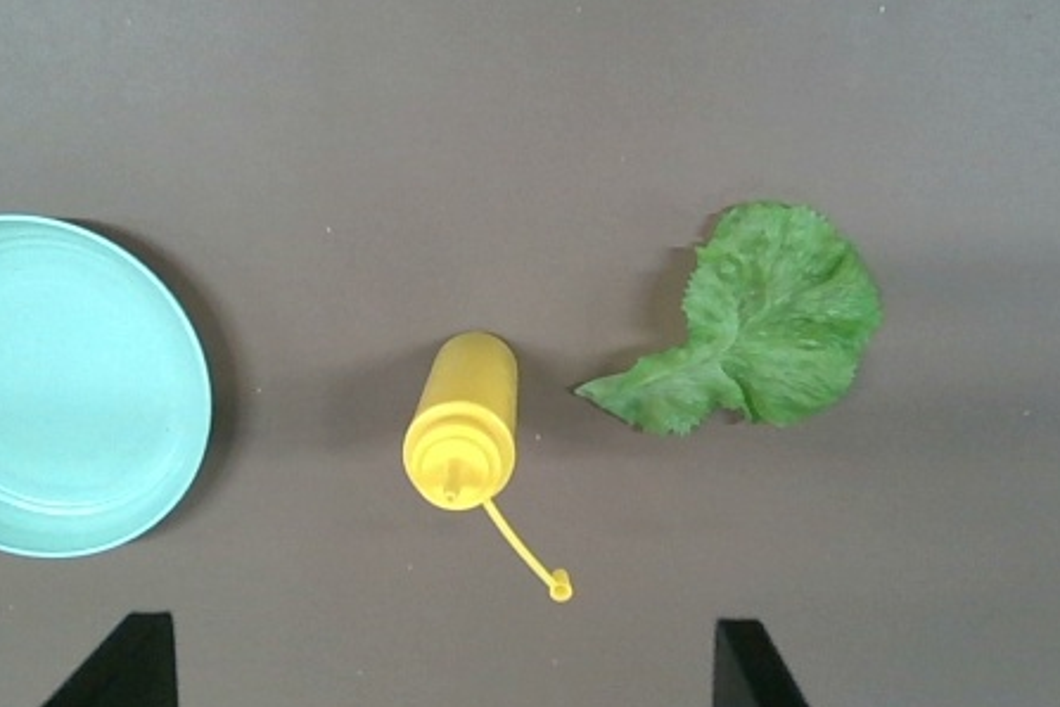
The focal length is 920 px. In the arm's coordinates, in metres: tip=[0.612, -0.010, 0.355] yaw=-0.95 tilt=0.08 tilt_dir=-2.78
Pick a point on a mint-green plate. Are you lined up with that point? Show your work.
Mint-green plate: at (29, 371)
Going straight down, the gripper lands at: (499, 293)
Gap right in the image ≈ -0.269 m
Gap up in the image ≈ -0.041 m
Image right, in the arm's axes = (cos(yaw), sin(yaw)) = (cos(-0.95), sin(-0.95)) = (0.582, -0.813)
Image up, in the arm's axes = (-sin(yaw), cos(yaw)) = (0.813, 0.582)
Move = gap right * image right + gap up * image up = -0.269 * (0.582, -0.813) + (-0.041) * (0.813, 0.582) = (-0.190, 0.195) m
Target = tip + move = (0.612, -0.010) + (-0.190, 0.195) = (0.422, 0.185) m
Length of the move = sqrt((-0.190)^2 + 0.195^2) = 0.272 m
Lined up (within 0.02 m)? 0.272 >= 0.02, so no
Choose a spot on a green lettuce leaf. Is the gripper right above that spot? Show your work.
Green lettuce leaf: at (783, 307)
Going straight down, the gripper lands at: (499, 293)
Gap right in the image ≈ 0.155 m
Gap up in the image ≈ -0.009 m
Image right, in the arm's axes = (cos(yaw), sin(yaw)) = (cos(-0.95), sin(-0.95)) = (0.582, -0.813)
Image up, in the arm's axes = (-sin(yaw), cos(yaw)) = (0.813, 0.582)
Move = gap right * image right + gap up * image up = 0.155 * (0.582, -0.813) + (-0.009) * (0.813, 0.582) = (0.083, -0.131) m
Target = tip + move = (0.612, -0.010) + (0.083, -0.131) = (0.695, -0.141) m
Length of the move = sqrt(0.083^2 + (-0.131)^2) = 0.155 m
Lined up (within 0.02 m)? 0.155 >= 0.02, so no
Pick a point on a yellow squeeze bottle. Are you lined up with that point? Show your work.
Yellow squeeze bottle: at (456, 449)
Going straight down, the gripper lands at: (499, 293)
Gap right in the image ≈ -0.015 m
Gap up in the image ≈ -0.038 m
Image right, in the arm's axes = (cos(yaw), sin(yaw)) = (cos(-0.95), sin(-0.95)) = (0.582, -0.813)
Image up, in the arm's axes = (-sin(yaw), cos(yaw)) = (0.813, 0.582)
Move = gap right * image right + gap up * image up = -0.015 * (0.582, -0.813) + (-0.038) * (0.813, 0.582) = (-0.040, -0.010) m
Target = tip + move = (0.612, -0.010) + (-0.040, -0.010) = (0.572, -0.020) m
Length of the move = sqrt((-0.040)^2 + (-0.010)^2) = 0.041 m
Lined up (within 0.02 m)? 0.041 >= 0.02, so no
